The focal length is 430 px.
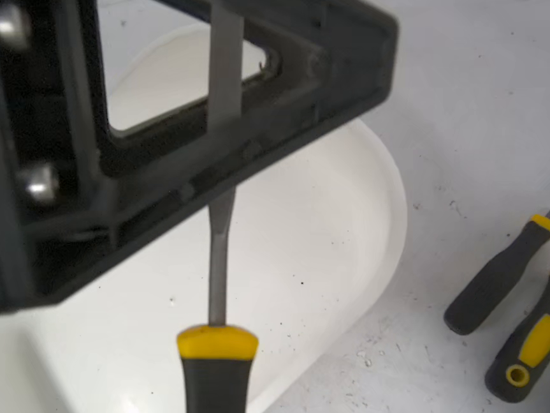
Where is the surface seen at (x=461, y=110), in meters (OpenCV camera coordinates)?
(0.099, -0.047, 0.255)

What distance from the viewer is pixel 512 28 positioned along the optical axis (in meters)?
0.264

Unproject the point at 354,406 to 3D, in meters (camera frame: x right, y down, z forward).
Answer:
(0.039, 0.095, 0.217)

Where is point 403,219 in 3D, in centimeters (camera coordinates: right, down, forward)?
(4.8, 0.6, 17.3)

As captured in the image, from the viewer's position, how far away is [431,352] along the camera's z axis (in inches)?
8.60

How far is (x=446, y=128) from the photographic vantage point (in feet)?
0.830

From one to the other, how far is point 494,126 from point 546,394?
125mm

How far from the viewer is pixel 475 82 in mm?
258

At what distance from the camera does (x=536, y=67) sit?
254 mm

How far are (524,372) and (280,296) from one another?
4.54 inches

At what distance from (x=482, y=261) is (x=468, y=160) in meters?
0.051

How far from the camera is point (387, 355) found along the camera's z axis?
0.222 metres

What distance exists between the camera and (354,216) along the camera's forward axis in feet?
0.808

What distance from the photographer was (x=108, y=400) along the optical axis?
0.240 m

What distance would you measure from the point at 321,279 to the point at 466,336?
0.074 meters

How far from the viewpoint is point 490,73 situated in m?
0.258
